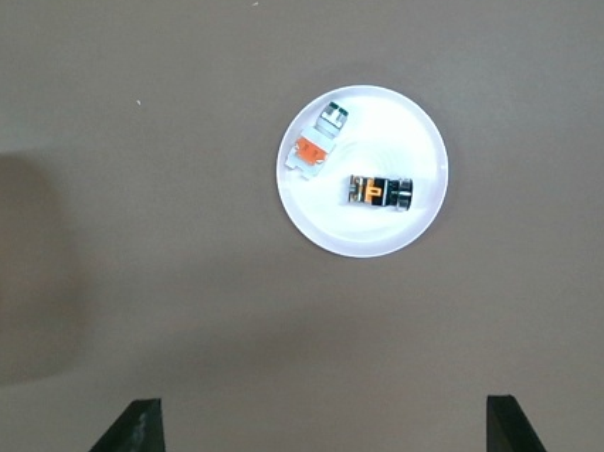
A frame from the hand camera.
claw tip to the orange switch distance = 17 in.
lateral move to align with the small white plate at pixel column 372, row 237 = 1 in right.
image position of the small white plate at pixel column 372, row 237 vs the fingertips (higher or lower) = Higher.
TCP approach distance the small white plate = 17 in.
